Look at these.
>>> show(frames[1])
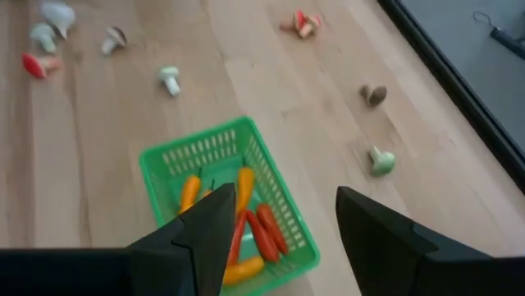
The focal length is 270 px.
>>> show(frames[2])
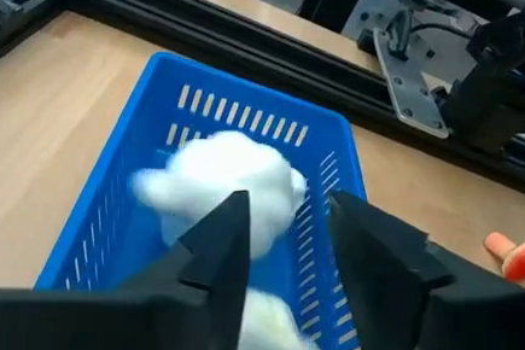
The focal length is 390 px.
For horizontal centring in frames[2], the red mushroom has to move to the left.
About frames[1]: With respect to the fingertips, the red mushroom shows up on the left side of the frame.
